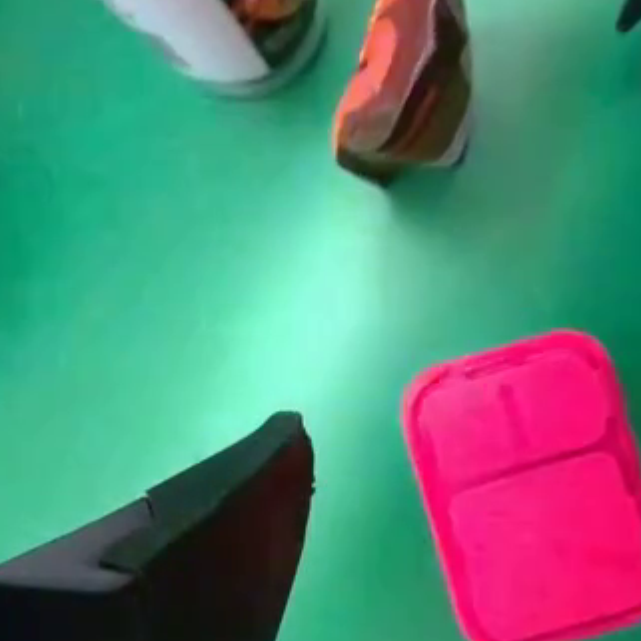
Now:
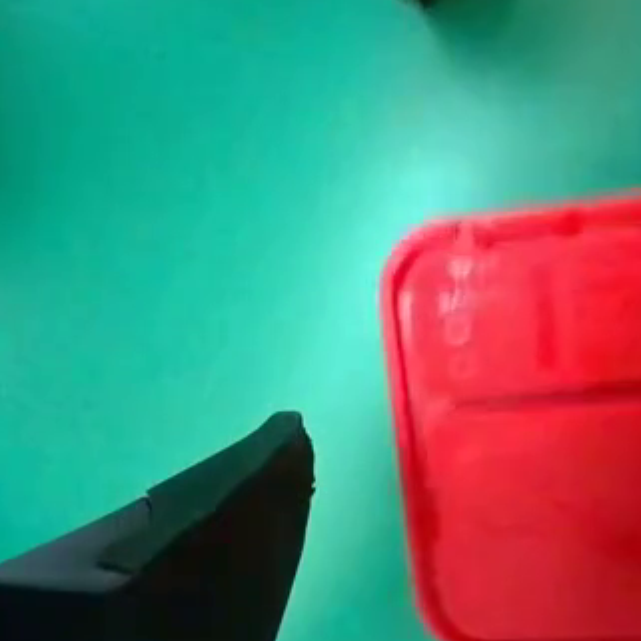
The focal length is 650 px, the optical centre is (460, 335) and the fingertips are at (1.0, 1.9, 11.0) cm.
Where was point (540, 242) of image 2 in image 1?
[503, 371]
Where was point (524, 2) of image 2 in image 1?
[455, 189]
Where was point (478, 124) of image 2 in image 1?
[423, 275]
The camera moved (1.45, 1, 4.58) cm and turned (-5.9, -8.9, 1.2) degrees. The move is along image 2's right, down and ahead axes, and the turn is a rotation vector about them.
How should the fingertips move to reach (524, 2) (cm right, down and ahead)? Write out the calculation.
Same point in image 1: (455, 189)
Lens distortion: small
Without the rotation = (455, 189) rotated by (5.9, 8.9, -1.2) degrees = (554, 114)
Parallax in y = 114 − 2 = 112 px
Pixels from centre = 114 − 335 = -221 px
Depth = (focal length × move down − pixels from centre × move ahead) ÷ parallax = (650 × 1 − (-221) × 4.58) ÷ 112 = (650 − (-1012.18)) ÷ 112 = 1662.18 ÷ 112 = 14.8 cm
Right of the camera = (x − centre x) × depth ÷ focal length = (524 − 460) × 14.8 ÷ 650 = 1.5 cm
Down from the camera = (y − centre y) × depth ÷ focal length = (2 − 335) × 14.8 ÷ 650 = -7.6 cm
Offset = (right, down, depth) − fingertips = (1.5, -7.6, 14.8) − (1.0, 1.9, 11.0) = (0.5, -9.5, 3.8) cm
Would the fingertips close on that exact spot? no
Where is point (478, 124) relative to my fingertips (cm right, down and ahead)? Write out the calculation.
Same point in image 1: (423, 275)
Lens distortion: small
Without the rotation = (423, 275) rotated by (5.9, 8.9, -1.2) degrees = (523, 206)
Parallax in y = 206 − 124 = 82 px
Pixels from centre = 206 − 335 = -129 px
Depth = (focal length × move down − pixels from centre × move ahead) ÷ parallax = (650 × 1 − (-129) × 4.58) ÷ 82 = (650 − (-590.82)) ÷ 82 = 1240.82 ÷ 82 = 15.1 cm
Right of the camera = (x − centre x) × depth ÷ focal length = (478 − 460) × 15.1 ÷ 650 = 0.4 cm
Down from the camera = (y − centre y) × depth ÷ focal length = (124 − 335) × 15.1 ÷ 650 = -4.9 cm
Offset = (right, down, depth) − fingertips = (0.4, -4.9, 15.1) − (1.0, 1.9, 11.0) = (-0.6, -6.8, 4.1) cm
Would the fingertips close on that exact spot? no
